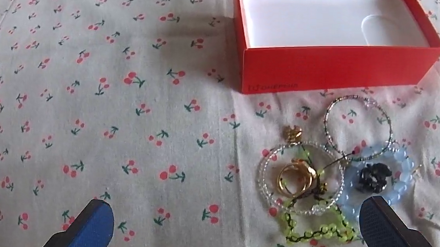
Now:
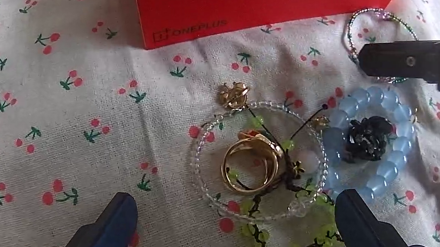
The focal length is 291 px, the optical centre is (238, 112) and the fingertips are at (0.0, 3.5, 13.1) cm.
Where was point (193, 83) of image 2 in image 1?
[269, 122]
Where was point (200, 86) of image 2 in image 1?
[273, 125]
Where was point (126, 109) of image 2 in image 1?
[226, 131]
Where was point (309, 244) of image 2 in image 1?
[317, 230]
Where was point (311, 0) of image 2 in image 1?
[358, 77]
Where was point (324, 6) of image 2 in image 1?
[367, 81]
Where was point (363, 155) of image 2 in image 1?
[368, 188]
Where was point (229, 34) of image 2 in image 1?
[298, 92]
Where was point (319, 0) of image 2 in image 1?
[363, 77]
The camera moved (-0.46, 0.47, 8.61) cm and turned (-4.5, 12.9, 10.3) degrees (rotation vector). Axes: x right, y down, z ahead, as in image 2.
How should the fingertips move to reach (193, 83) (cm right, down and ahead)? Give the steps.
In image 1: (269, 122)
Lens distortion: small
Corrected for the turn = (269, 122) rotated by (4.5, -12.9, -10.3) degrees = (203, 99)
Parallax in y = 99 - 83 = 16 px
Pixels from centre = 99 - 112 = -13 px
Depth = (focal length × move down - pixels from centre × move ahead) / parallax = (291 × 0.47 - (-13) × 8.61) / 16 = (136.77 - (-111.93)) / 16 = 248.7 / 16 = 15.5 cm
Right of the camera = (x - centre x) × depth / focal length = (193 - 238) × 15.5 / 291 = -2.4 cm
Down from the camera = (y - centre y) × depth / focal length = (83 - 112) × 15.5 / 291 = -1.5 cm
Offset = (right, down, depth) - fingertips = (-2.4, -1.5, 15.5) - (0.0, 3.5, 13.1) = (-2.4, -5.0, 2.4) cm
If I closed now, would that point be between the fingertips? no
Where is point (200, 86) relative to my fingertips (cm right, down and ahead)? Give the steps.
In image 1: (273, 125)
Lens distortion: small
Corrected for the turn = (273, 125) rotated by (4.5, -12.9, -10.3) degrees = (207, 102)
Parallax in y = 102 - 86 = 16 px
Pixels from centre = 102 - 112 = -10 px
Depth = (focal length × move down - pixels from centre × move ahead) / parallax = (291 × 0.47 - (-10) × 8.61) / 16 = (136.77 - (-86.1)) / 16 = 222.87 / 16 = 13.9 cm
Right of the camera = (x - centre x) × depth / focal length = (200 - 238) × 13.9 / 291 = -1.8 cm
Down from the camera = (y - centre y) × depth / focal length = (86 - 112) × 13.9 / 291 = -1.2 cm
Offset = (right, down, depth) - fingertips = (-1.8, -1.2, 13.9) - (0.0, 3.5, 13.1) = (-1.8, -4.7, 0.8) cm
If I closed now, would that point be between the fingertips? no
